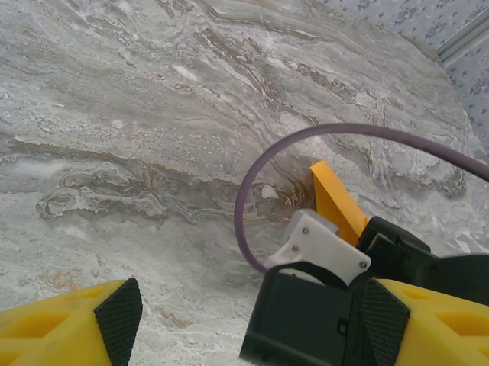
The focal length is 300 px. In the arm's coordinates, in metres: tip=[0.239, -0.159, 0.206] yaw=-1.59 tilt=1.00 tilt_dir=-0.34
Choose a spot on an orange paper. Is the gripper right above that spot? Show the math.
Orange paper: pixel (336, 200)
Going straight down, the gripper lands at: (148, 321)
Error right in the picture ≈ 0.181 m
Error up in the picture ≈ 0.129 m
Picture right, in the arm's axes = (cos(yaw), sin(yaw)) = (cos(-1.59), sin(-1.59)) = (-0.019, -1.000)
Picture up, in the arm's axes = (-sin(yaw), cos(yaw)) = (1.000, -0.019)
Move = error right × picture right + error up × picture up = 0.181 × (-0.019, -1.000) + 0.129 × (1.000, -0.019) = (0.126, -0.183) m
Goal = tip + move = (0.239, -0.159) + (0.126, -0.183) = (0.365, -0.342) m
Distance to move = √(0.126² + (-0.183)²) = 0.222 m
Lined up (within 0.02 m)? 0.222 ≥ 0.02, so no
